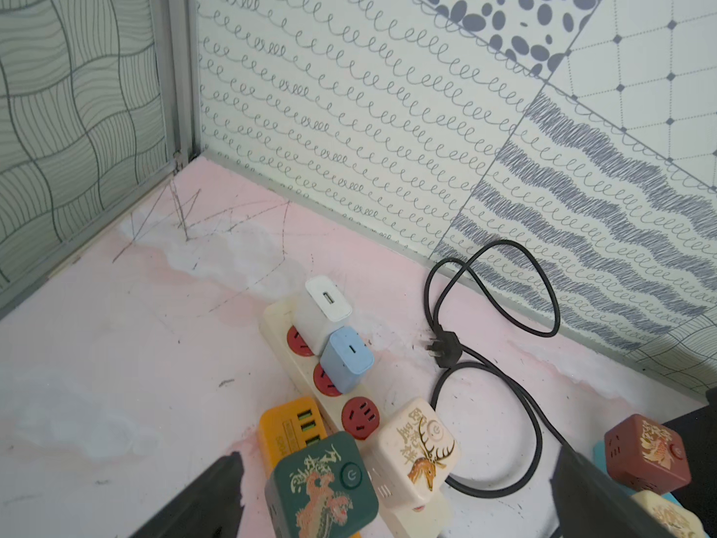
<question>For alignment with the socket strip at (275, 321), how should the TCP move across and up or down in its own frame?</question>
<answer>Left 12.6 centimetres, down 9.1 centimetres.</answer>
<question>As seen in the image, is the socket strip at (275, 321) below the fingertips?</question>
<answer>Nope.</answer>
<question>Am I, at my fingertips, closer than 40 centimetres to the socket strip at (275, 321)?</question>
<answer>Yep.</answer>
